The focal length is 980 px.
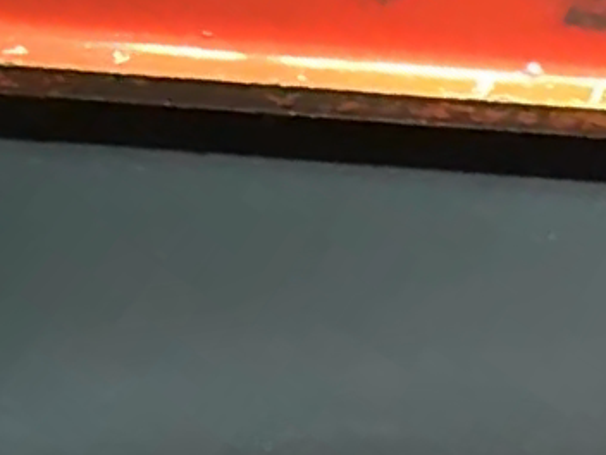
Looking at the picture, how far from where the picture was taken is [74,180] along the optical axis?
593 mm

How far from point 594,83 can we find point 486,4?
7.6 cm

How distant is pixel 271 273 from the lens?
2.035 feet

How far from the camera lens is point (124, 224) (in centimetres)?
61.3

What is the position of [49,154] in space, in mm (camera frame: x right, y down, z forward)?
(-145, -43, 580)

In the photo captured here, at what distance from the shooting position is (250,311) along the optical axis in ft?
2.02

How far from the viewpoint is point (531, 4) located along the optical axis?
19.29 inches

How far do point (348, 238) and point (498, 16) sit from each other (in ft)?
0.57

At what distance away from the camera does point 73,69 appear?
0.53 meters

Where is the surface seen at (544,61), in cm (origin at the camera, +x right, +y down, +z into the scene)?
(13.1, -9.0, 51.6)

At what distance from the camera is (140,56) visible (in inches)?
20.94

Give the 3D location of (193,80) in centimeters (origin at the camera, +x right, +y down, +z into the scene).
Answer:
(-5.7, -7.9, 52.5)

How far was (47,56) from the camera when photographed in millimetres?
534

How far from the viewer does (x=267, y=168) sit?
60.4 centimetres

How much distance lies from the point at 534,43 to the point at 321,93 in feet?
0.39
